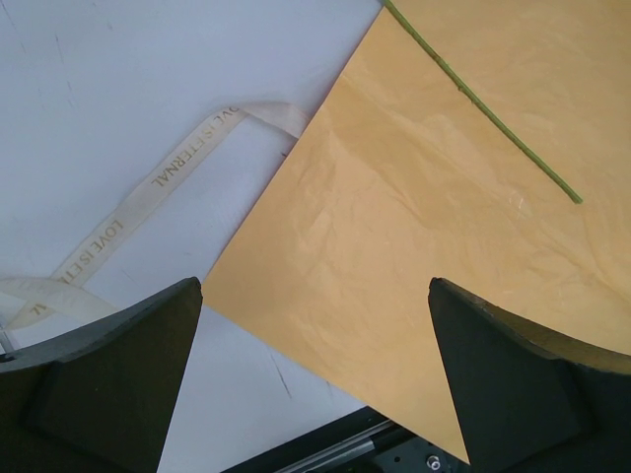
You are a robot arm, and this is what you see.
### the point at (600, 34) further than 70 cm from cam
True or false?
False.

### Report the point-to-point distance between the point at (240, 379) and the point at (522, 265).
31.0 cm.

### Where along the depth axis is the point at (485, 213), counting from the camera?
39.2 cm.

